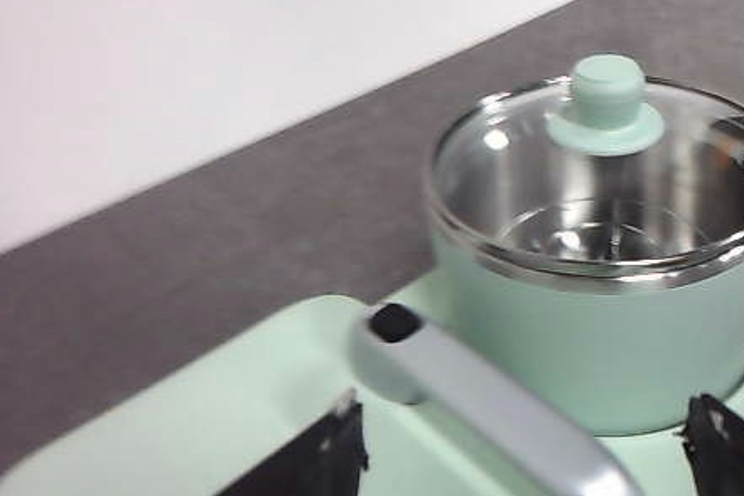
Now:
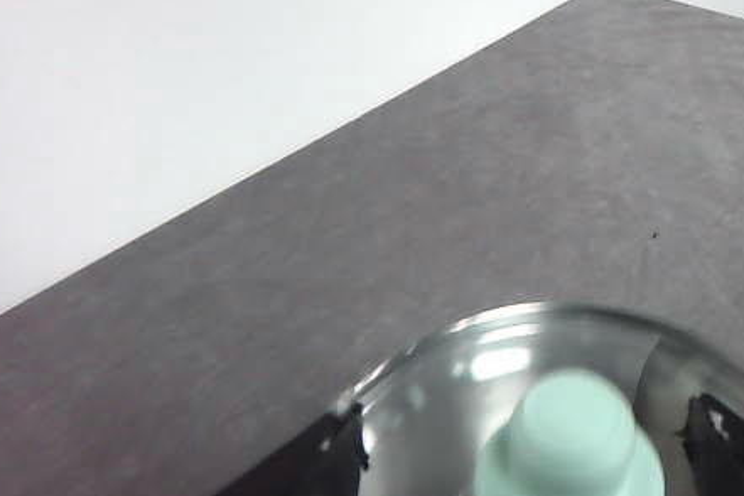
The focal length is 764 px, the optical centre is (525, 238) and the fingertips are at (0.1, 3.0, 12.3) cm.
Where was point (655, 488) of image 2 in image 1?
[658, 127]
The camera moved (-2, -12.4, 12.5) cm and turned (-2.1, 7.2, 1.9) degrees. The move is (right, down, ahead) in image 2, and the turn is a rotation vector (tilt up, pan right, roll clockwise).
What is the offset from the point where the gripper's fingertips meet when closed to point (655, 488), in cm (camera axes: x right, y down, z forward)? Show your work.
In image 1: (658, 127)
Lens distortion: small
Corrected for the turn = (658, 127) rotated by (2.1, -7.2, -1.9) degrees = (557, 97)
Disparity in y = 97 - 488 = -391 px
Pixels from centre = 97 - 238 = -141 px
Depth = (focal length * move down - pixels from centre * move ahead) / disparity = (764 * (-12.4) - (-141) * 12.5) / (-391) = (-9473.6 - (-1762.5)) / (-391) = -7711.1 / (-391) = 19.7 cm
Right of the camera = (x - centre x) * depth / focal length = (655 - 525) * 19.7 / 764 = 3.4 cm
Down from the camera = (y - centre y) * depth / focal length = (488 - 238) * 19.7 / 764 = 6.4 cm
Offset = (right, down, depth) - fingertips = (3.4, 6.4, 19.7) - (0.1, 3.0, 12.3) = (3.3, 3.4, 7.4) cm
Would the fingertips close on that exact spot? no
